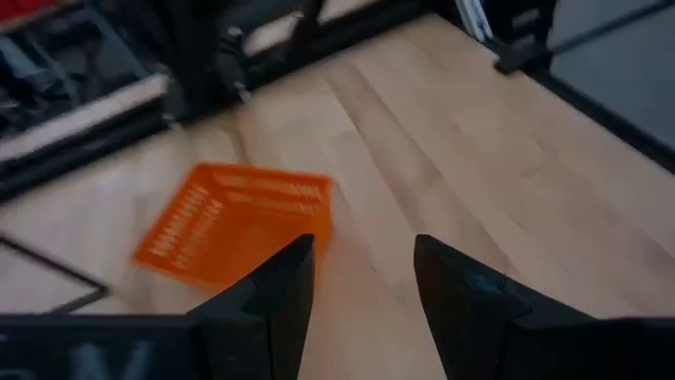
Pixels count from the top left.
- Need to know: does aligning with the orange basket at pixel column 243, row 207 require a leftward move of the jaws?
= Yes
- How far forward along the tool axis does the orange basket sit relative to the gripper's fingertips in mm? Digits only.
= 241
